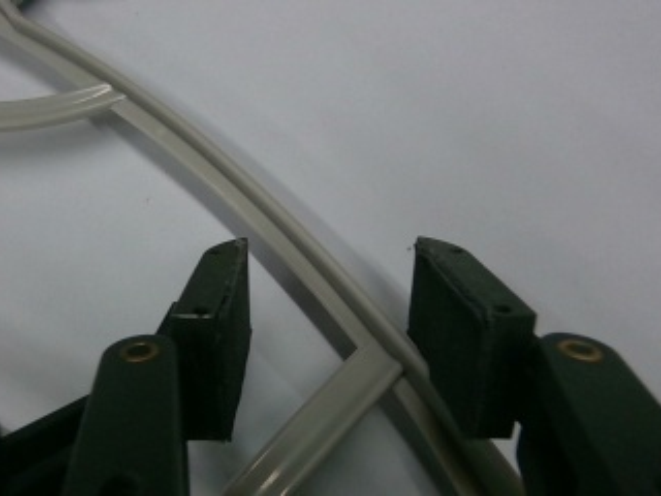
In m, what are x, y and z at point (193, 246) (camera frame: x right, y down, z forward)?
(-0.037, 0.000, 0.119)

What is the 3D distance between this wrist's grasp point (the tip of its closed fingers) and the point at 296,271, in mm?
9

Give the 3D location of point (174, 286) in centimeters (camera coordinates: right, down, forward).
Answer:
(-4.1, 1.0, 11.4)

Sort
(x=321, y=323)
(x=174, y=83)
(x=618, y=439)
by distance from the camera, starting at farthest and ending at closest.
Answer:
(x=174, y=83)
(x=321, y=323)
(x=618, y=439)

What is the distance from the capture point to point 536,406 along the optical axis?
0.222ft

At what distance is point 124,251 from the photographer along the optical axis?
0.382ft

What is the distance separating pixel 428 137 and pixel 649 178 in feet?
0.218

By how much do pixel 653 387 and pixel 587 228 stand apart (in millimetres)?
44

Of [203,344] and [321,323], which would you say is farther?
[321,323]

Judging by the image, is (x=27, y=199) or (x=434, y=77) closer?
(x=27, y=199)

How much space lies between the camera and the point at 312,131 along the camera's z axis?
0.136 metres

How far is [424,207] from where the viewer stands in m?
0.130

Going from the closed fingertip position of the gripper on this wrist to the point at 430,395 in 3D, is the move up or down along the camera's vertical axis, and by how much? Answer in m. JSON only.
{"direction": "down", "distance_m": 0.023}

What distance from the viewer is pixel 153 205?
0.401 ft

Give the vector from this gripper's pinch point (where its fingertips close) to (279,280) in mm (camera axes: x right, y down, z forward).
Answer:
(-13, 2, 5)

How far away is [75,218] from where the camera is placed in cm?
11.8

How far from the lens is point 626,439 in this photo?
2.06 inches

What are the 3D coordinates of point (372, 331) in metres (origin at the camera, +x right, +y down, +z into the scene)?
(0.009, 0.018, 0.098)

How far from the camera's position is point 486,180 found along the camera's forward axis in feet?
0.445

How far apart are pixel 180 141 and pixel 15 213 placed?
1.96 inches

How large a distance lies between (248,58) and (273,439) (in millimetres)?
116

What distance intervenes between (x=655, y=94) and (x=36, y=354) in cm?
19.9

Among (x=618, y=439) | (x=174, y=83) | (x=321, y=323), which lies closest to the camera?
(x=618, y=439)

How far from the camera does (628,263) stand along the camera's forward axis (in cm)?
13.0

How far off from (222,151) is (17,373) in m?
0.078

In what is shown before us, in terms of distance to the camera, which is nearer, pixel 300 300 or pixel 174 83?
pixel 300 300

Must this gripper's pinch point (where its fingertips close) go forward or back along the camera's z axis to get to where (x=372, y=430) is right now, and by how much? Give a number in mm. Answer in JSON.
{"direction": "back", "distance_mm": 22}
